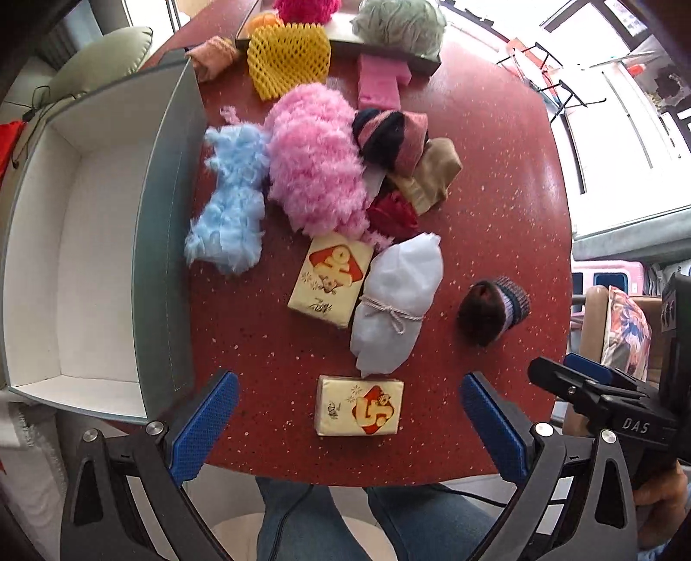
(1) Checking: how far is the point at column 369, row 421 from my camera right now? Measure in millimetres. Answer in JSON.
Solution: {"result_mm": 222}
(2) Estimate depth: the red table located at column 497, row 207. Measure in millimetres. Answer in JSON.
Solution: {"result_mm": 318}
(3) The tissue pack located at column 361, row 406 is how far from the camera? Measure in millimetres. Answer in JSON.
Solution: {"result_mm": 222}
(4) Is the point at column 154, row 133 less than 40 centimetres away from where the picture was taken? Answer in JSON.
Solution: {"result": true}
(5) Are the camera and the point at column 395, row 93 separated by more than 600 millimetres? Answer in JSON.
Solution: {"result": false}
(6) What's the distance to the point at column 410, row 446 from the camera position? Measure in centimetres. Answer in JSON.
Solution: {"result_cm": 26.3}
